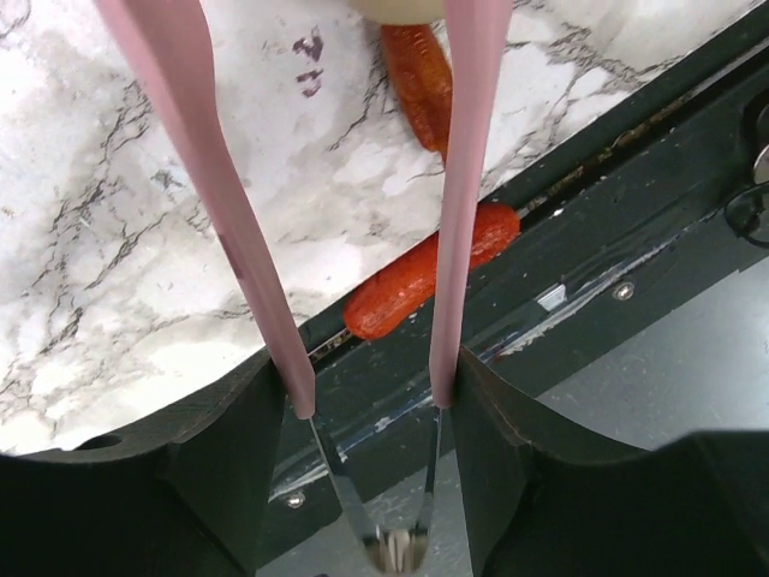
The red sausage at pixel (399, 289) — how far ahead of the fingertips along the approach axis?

About 6.2 centimeters along the axis.

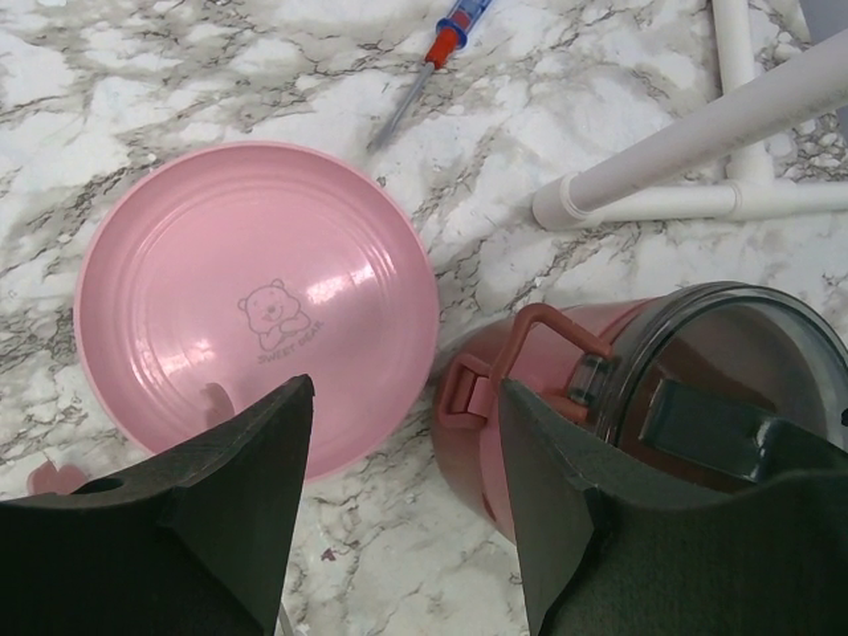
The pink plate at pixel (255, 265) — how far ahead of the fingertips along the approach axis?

About 15.0 centimeters along the axis.

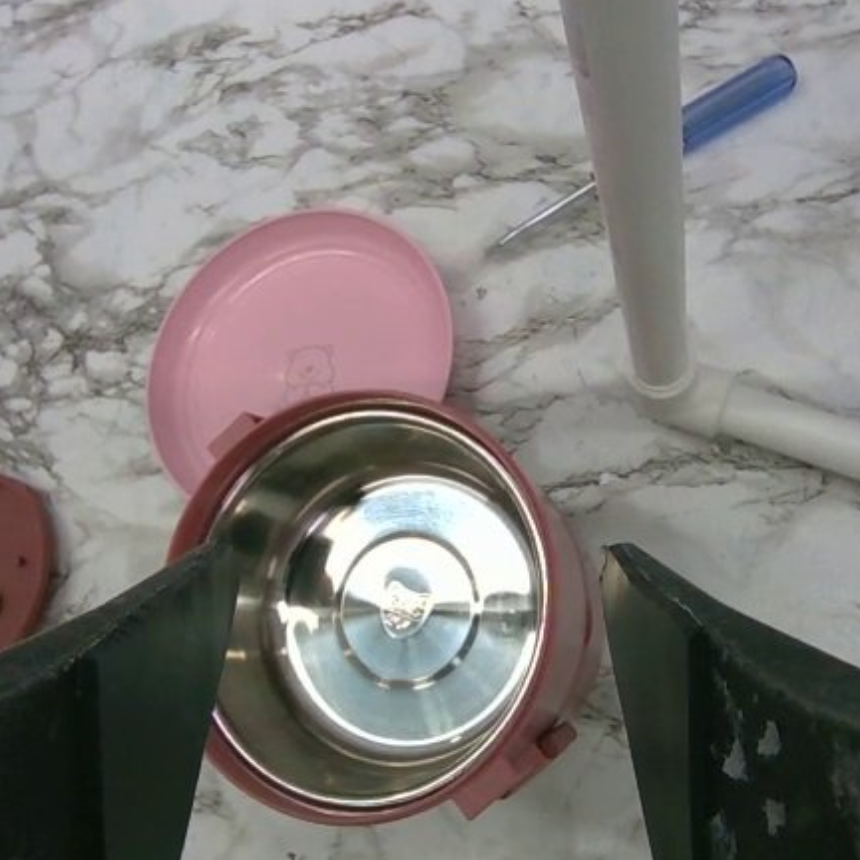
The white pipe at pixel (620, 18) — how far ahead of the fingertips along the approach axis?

About 9.5 centimeters along the axis.

